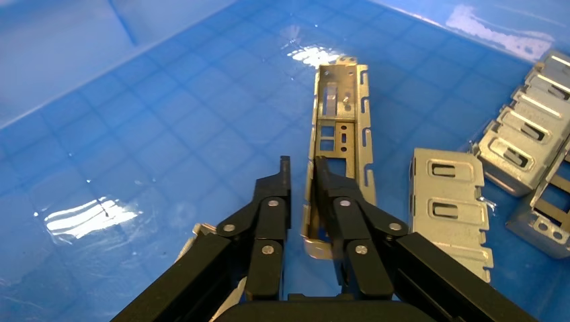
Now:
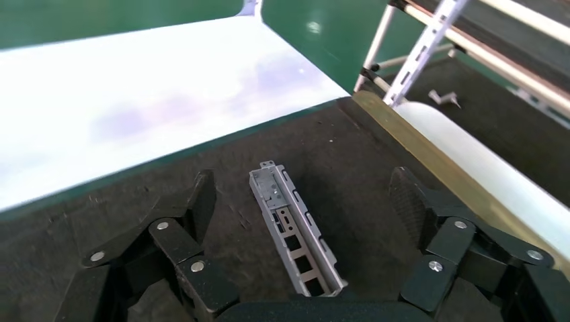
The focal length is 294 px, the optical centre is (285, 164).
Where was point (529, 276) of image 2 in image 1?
on the gripper
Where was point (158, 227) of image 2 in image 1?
on the gripper
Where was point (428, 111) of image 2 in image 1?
out of view
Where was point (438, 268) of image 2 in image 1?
on the gripper
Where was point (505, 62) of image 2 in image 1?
out of view
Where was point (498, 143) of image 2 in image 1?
out of view
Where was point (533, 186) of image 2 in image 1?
out of view
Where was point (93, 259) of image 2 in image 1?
on the gripper
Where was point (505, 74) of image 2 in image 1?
out of view
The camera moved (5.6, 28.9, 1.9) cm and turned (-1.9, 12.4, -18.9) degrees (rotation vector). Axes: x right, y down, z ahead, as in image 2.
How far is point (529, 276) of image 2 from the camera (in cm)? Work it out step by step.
Same point in image 1: it moves with the camera, so can't triangulate
Estimated depth ~ 8.6 cm
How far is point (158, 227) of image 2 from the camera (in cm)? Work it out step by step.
Same point in image 1: it moves with the camera, so can't triangulate
Estimated depth ~ 10.7 cm
